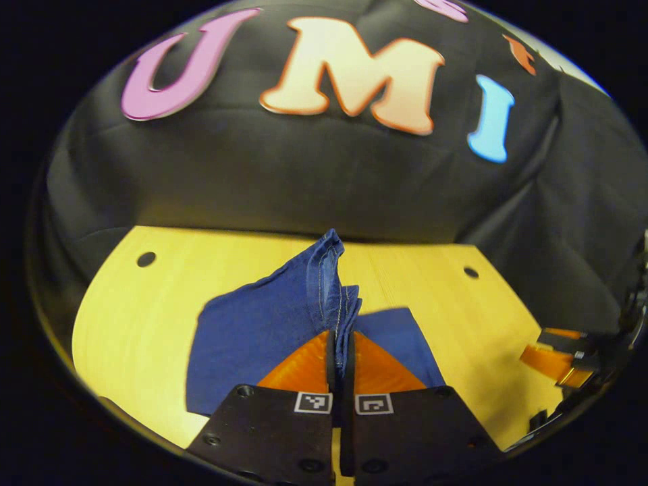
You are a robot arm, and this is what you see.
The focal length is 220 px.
Q: Now find how far the surface at (375,232) is from the surface at (367,159). (Unit: inches)
A: Approx. 8.0 inches
Q: Give me the range from the camera to the surface at (375,232). (Unit: inches)
A: Approx. 19.8 inches
Q: How far does the camera sit from the surface at (210,179) (inches)?
A: Approx. 14.2 inches
Q: Need depth of the surface at (331,149) from the camera. (Unit: inches)
A: Approx. 13.9 inches
Q: Determine whether the surface at (330,93) is positioned at a distance of less than 20 inches from the camera. Yes or no?
A: Yes
Q: Distance of the surface at (470,289) from the lens (inches)?
A: Approx. 16.4 inches
